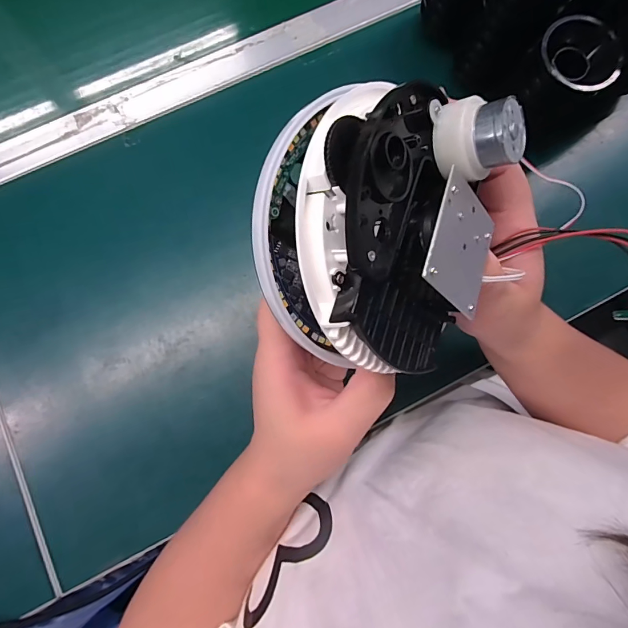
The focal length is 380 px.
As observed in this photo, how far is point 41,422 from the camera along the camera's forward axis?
1.091 ft

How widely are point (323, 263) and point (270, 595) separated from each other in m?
0.202

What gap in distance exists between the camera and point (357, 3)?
14.54 inches

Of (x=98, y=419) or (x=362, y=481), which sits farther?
(x=98, y=419)

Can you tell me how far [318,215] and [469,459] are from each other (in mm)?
196

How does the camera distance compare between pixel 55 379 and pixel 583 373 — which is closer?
pixel 583 373

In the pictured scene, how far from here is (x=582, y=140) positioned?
36.9 cm

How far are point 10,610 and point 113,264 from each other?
280mm

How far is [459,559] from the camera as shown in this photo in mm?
211

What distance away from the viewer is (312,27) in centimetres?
37.0

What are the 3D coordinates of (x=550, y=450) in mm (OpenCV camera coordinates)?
(140, 79, 234)

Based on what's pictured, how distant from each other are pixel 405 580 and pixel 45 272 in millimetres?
371

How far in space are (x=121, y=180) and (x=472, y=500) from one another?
389 millimetres

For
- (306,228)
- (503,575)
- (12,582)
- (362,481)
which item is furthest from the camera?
(12,582)

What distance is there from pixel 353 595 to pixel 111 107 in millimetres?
437

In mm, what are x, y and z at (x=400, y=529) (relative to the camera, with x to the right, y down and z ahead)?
(50, 122, 231)

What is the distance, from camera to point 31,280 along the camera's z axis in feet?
1.148

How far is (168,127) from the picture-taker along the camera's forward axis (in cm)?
36.2

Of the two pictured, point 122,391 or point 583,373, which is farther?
point 122,391

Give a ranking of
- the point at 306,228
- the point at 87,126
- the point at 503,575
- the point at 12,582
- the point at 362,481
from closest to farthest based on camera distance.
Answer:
the point at 306,228, the point at 503,575, the point at 362,481, the point at 12,582, the point at 87,126

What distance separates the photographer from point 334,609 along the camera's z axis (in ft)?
0.670

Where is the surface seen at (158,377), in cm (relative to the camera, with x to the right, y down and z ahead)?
(-13.5, 5.3, 33.8)

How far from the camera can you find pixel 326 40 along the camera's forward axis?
1.202 ft
